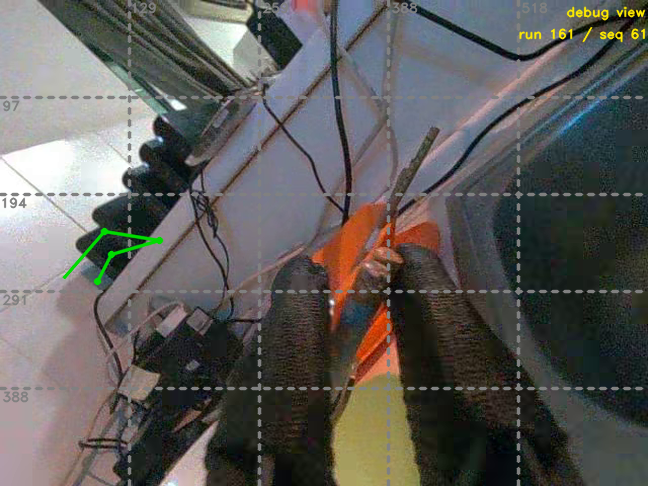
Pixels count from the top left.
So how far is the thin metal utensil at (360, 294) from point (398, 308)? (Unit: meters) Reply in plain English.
Roughly 0.009 m in a straight line.

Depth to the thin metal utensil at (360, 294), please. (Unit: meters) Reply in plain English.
Depth: 0.091 m.

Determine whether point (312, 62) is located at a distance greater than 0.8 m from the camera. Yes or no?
No.

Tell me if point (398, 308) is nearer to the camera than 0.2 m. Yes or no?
Yes.

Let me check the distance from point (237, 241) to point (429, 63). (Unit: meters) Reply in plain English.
The distance is about 0.350 m.

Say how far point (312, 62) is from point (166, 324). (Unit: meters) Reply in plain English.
I'd say 0.428 m.

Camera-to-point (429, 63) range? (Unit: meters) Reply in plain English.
Estimated at 0.447 m.

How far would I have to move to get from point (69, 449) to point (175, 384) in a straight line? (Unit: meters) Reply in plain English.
Just about 0.193 m.

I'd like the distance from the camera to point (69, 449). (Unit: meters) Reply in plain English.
0.600 m or so.

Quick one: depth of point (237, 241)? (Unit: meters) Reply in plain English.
The depth is 0.602 m.

